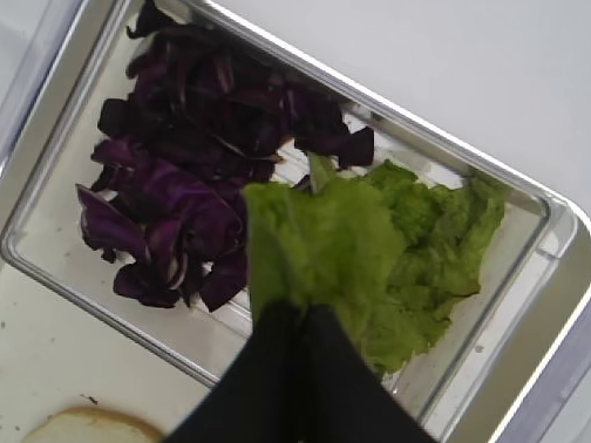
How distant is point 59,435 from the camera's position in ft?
0.96

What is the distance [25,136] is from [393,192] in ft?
0.57

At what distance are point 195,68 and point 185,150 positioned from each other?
3.9 cm

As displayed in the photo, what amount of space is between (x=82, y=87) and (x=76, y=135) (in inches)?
0.95

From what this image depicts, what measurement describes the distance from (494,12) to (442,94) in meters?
0.04

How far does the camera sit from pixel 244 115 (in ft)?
0.84

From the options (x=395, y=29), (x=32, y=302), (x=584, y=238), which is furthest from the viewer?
(x=32, y=302)

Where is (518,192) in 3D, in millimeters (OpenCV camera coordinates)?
(92, -12, 235)

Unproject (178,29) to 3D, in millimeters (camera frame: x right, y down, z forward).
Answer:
(-50, -83, 244)

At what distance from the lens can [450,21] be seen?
255 millimetres

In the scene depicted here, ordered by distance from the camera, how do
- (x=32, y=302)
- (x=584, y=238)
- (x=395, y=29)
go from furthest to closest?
(x=32, y=302) > (x=395, y=29) > (x=584, y=238)

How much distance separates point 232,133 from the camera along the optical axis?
249 millimetres

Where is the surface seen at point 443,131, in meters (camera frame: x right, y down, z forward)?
(0.069, -0.041, 0.262)

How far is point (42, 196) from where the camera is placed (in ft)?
0.96

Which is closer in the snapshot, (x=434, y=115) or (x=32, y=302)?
(x=434, y=115)

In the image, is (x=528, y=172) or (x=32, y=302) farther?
(x=32, y=302)

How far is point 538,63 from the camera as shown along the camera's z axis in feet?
0.83

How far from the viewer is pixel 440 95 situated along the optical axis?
0.854 feet

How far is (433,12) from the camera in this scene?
25.6cm

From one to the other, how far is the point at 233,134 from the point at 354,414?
0.19 meters

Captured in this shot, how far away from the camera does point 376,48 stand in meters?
0.26

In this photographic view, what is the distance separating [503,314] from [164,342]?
0.17 meters

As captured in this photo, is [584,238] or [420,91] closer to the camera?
[584,238]
